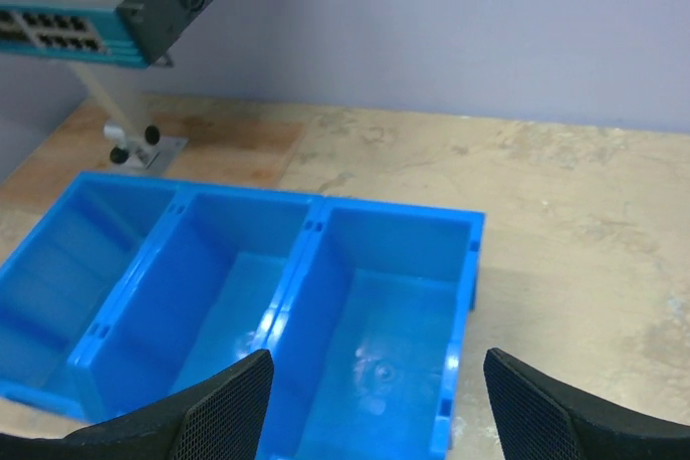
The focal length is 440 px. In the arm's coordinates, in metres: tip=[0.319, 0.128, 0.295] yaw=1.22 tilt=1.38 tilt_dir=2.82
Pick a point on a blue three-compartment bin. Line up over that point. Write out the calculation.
Blue three-compartment bin: at (169, 275)
Spot straight below the gripper: below the picture
Error right in the picture ≈ -0.240 m
Error up in the picture ≈ 0.177 m
Picture right, in the arm's axes = (cos(yaw), sin(yaw)) = (cos(1.22), sin(1.22)) = (0.344, 0.939)
Picture up, in the arm's axes = (-sin(yaw), cos(yaw)) = (-0.939, 0.344)
Move = error right × picture right + error up × picture up = -0.240 × (0.344, 0.939) + 0.177 × (-0.939, 0.344) = (-0.249, -0.164) m
New position = tip + move = (0.319, 0.128) + (-0.249, -0.164) = (0.070, -0.036) m
Length of the move = √((-0.249)² + (-0.164)²) = 0.298 m
Already lined up (within 0.02 m)? 0.298 ≥ 0.02, so no
